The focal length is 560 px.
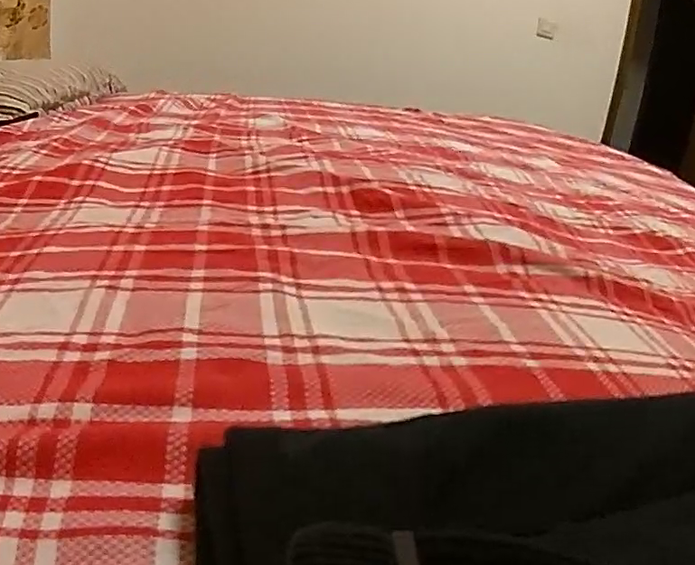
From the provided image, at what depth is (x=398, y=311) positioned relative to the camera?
29.8 cm

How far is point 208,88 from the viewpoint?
211.7 cm

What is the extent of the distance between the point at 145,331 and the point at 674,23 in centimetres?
490.0

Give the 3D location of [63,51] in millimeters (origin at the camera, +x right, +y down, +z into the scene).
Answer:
(-976, -876, 1661)

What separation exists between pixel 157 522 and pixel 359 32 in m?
2.309

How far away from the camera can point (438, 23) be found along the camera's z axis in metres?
2.200

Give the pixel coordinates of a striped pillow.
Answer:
[7, 88]

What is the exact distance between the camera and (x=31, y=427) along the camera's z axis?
173mm

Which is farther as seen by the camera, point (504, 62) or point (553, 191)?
point (504, 62)

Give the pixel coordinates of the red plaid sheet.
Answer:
(188, 300)

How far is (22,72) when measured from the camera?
918 mm

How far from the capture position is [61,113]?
2.766ft

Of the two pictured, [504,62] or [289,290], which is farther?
[504,62]

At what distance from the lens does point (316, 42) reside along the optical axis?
213.9 cm

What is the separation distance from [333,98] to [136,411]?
2.226 metres

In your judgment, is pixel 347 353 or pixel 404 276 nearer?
pixel 347 353

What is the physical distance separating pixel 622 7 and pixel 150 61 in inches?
84.60

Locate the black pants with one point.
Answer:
[685, 517]

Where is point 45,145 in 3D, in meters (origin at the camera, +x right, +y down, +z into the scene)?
(-0.366, -0.189, 0.600)

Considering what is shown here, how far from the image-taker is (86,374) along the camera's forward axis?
0.206m
